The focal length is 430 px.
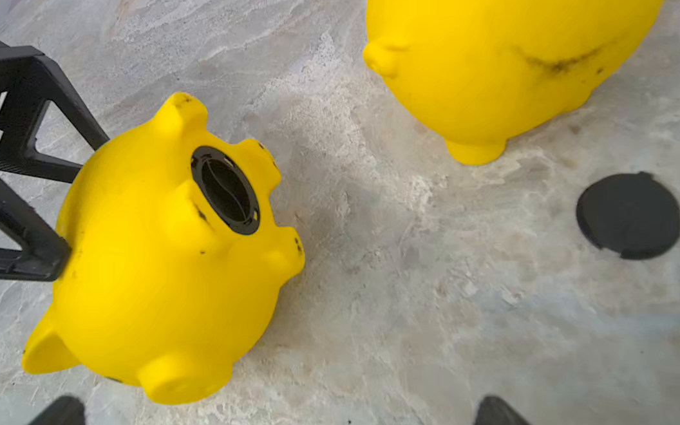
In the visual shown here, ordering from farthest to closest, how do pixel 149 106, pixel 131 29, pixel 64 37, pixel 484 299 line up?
pixel 64 37 > pixel 131 29 > pixel 149 106 > pixel 484 299

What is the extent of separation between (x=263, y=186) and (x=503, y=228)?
116 millimetres

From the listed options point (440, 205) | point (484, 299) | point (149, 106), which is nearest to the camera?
point (484, 299)

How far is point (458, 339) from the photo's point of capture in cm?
20.6

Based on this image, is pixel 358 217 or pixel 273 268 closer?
pixel 273 268

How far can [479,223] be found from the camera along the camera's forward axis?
0.728 feet

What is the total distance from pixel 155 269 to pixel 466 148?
154 millimetres

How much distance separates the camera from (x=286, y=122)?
278mm

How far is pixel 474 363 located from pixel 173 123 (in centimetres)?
16.0

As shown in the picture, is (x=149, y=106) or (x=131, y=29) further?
(x=131, y=29)

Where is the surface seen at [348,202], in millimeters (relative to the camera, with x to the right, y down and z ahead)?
(2, -6, 244)

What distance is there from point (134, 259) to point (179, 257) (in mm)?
16

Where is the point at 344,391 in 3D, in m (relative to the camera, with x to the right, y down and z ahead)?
(0.000, 0.076, 0.210)

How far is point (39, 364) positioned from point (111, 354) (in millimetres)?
54

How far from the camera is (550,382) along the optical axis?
0.192 m

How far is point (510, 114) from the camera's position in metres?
0.184

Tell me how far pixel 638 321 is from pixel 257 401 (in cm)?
16.7

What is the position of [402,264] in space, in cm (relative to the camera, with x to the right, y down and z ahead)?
(2.9, 2.3, 22.5)

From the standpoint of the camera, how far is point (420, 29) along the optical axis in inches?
6.61

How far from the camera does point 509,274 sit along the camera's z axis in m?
0.210

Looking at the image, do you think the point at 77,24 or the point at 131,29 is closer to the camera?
the point at 131,29

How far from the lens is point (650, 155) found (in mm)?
213

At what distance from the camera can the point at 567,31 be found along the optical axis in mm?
160
